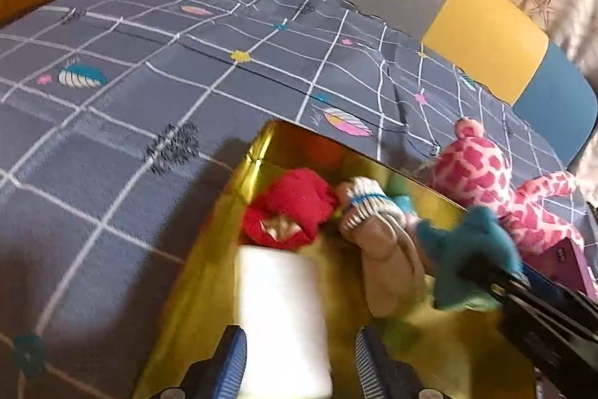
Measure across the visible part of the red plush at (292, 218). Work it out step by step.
True size ≈ 5.1 cm
Edge pixels: (258, 193), (317, 236)
Size in the image = √((317 − 258)² + (236 − 193)²) = 73 px
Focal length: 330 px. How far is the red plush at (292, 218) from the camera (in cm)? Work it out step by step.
Distance from the camera = focal length × true size / size in the image = 330 × 5.1 / 73 = 23.1 cm
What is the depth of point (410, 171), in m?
0.37
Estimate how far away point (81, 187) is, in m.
0.21
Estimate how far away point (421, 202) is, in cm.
29.7
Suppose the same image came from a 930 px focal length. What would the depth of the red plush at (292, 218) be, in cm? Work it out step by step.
Distance from the camera = focal length × true size / size in the image = 930 × 5.1 / 73 = 65.0 cm
